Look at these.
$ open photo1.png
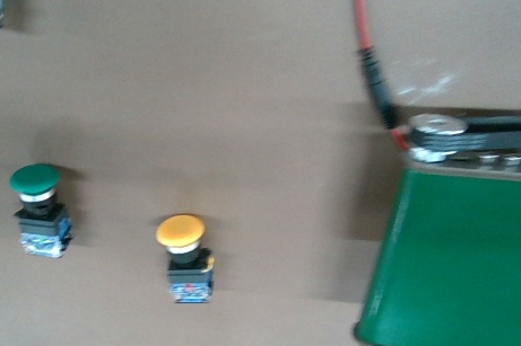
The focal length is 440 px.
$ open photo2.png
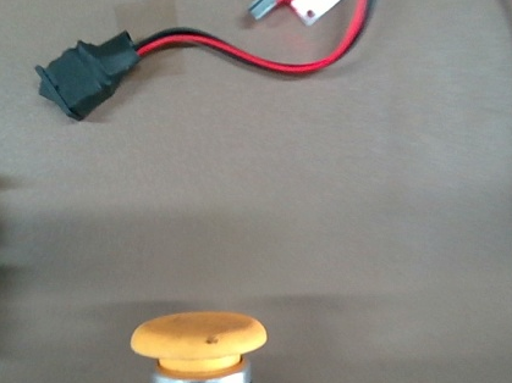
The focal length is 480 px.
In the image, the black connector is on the left.
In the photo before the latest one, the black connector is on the right.
